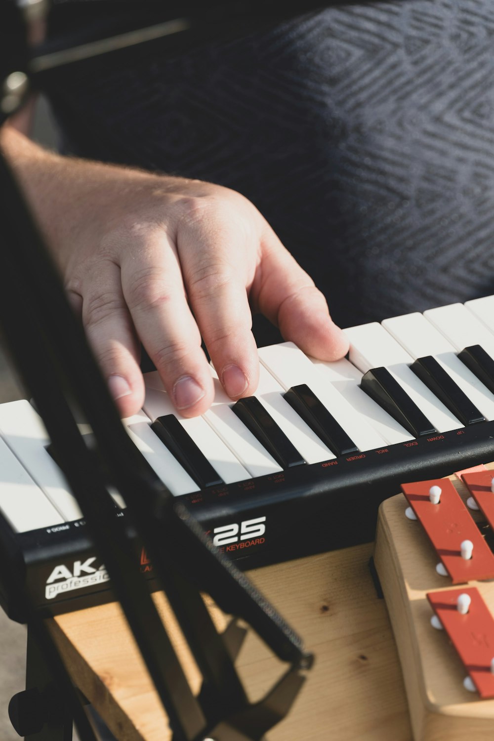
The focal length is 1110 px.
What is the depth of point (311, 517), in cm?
40.7
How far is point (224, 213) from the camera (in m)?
0.514
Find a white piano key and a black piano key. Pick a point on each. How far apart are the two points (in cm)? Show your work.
White piano key: pixel (326, 394), depth ≈ 45.5 cm
Black piano key: pixel (395, 401), depth ≈ 44.8 cm
Offset in the image plane ≈ 2.7 cm
Depth offset = 45.5 − 44.8 = 0.7 cm
Distance = √(offset in the image plane² + depth offset²) = √(2.7² + 0.7²) = 2.8 cm
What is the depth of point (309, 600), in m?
0.396
